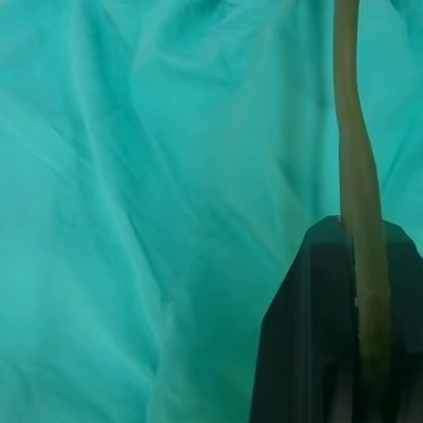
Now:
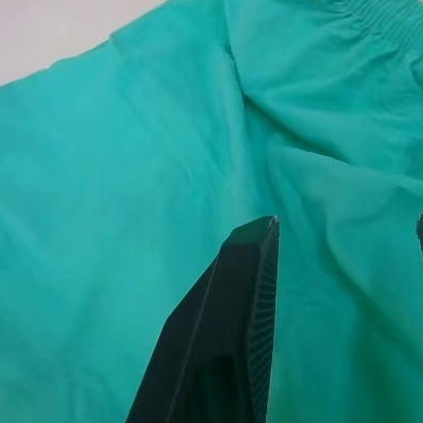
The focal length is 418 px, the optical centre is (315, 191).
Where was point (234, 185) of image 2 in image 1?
[100, 196]
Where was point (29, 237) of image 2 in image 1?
out of view
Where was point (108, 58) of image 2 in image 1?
out of view
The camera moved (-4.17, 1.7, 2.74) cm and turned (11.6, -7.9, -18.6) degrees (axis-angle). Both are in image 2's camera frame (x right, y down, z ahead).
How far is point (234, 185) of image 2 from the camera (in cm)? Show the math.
In image 1: (100, 196)
Lens distortion: small
Corrected for the turn = (100, 196) rotated by (-11.6, 7.9, 18.6) degrees = (162, 221)
Shift in x = 162 - 234 = -72 px
Pixels from centre = 162 - 315 = -153 px
Depth = (focal length * move right - pixels from centre * move ahead) / shift = (418 * (-4.17) - (-153) * 2.74) / (-72) = (-1743.06 - (-419.22)) / (-72) = -1323.84 / (-72) = 18.4 cm
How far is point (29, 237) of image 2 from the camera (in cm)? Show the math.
In image 1: out of view, so can't triangulate
Depth by eye: about 17.2 cm
